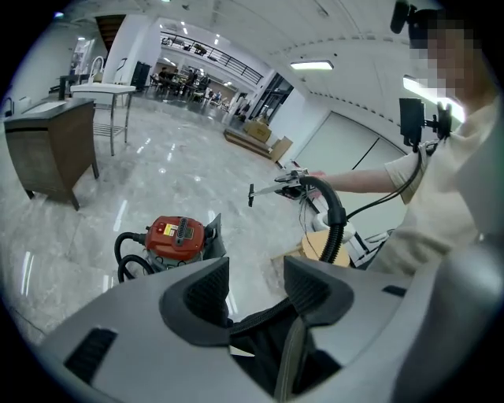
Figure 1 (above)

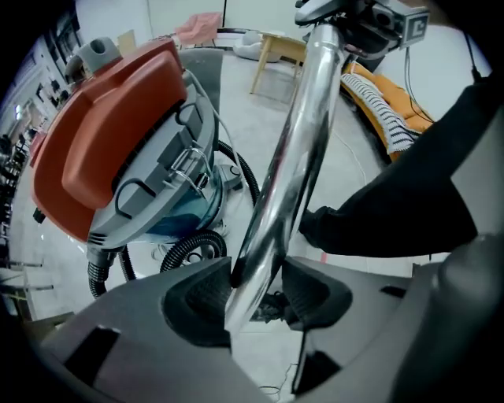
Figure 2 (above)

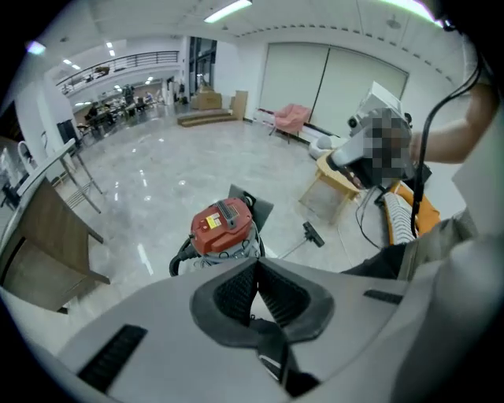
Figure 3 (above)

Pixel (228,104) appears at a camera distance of twelve feet.
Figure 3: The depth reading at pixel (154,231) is three feet.
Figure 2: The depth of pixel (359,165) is two feet.
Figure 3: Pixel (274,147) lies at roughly eight feet from the camera.
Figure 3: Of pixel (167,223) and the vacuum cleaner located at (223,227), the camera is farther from pixel (167,223).
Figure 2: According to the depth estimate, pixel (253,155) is two feet from the camera.
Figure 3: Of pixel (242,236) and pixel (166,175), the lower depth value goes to pixel (242,236).
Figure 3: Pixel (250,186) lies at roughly four feet from the camera.
